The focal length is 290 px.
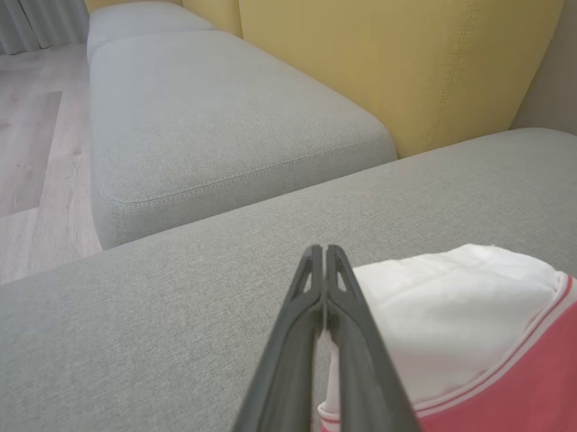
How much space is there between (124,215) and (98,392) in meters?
0.294

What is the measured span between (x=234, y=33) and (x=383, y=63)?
1.034 meters

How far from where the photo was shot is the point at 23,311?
26.5 cm

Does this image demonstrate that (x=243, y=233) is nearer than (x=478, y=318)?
No

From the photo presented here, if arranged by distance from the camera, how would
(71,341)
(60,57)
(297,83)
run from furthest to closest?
(60,57) → (297,83) → (71,341)

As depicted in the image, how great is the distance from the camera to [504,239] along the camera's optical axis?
279 millimetres

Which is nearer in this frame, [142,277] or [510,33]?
[142,277]

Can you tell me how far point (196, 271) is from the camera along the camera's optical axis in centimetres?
28.2

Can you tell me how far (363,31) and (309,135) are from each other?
31.9 cm

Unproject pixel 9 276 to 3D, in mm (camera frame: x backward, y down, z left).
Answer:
(-777, 152, 698)

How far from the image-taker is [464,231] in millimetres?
292

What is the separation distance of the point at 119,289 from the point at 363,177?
1.035 ft

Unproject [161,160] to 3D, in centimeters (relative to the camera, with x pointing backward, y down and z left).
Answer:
(-49.3, -8.8, 19.9)

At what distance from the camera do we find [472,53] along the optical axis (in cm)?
49.8

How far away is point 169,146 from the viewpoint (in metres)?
0.515

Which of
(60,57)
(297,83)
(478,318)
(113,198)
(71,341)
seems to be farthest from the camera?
(60,57)

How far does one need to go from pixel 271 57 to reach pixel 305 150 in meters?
0.604

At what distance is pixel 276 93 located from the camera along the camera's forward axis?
0.677 m

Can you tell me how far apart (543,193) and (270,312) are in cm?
37.4

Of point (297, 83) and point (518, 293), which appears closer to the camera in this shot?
point (518, 293)

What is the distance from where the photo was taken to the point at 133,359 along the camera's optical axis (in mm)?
219

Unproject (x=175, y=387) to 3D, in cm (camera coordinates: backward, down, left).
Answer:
(-20.0, 11.6, 7.6)

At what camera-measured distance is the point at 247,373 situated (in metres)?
0.202
